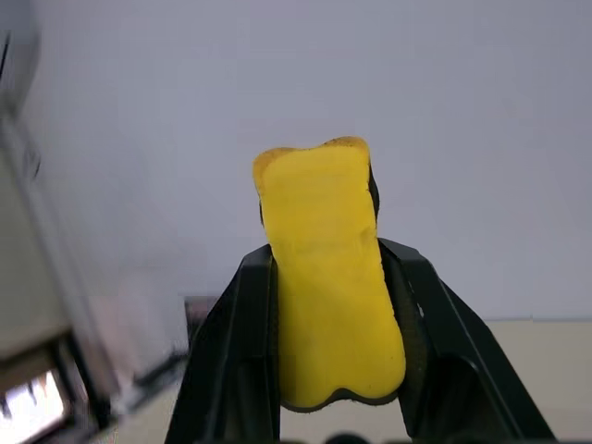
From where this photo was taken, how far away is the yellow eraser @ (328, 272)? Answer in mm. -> 77 millimetres
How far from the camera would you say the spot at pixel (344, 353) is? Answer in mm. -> 70 millimetres
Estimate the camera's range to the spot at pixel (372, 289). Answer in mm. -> 76 millimetres
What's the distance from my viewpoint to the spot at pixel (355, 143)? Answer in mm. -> 91 millimetres
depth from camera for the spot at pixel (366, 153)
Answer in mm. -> 90 millimetres
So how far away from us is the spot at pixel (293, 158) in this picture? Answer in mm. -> 89 millimetres
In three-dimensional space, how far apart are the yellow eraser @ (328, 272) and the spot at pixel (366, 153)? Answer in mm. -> 33 millimetres
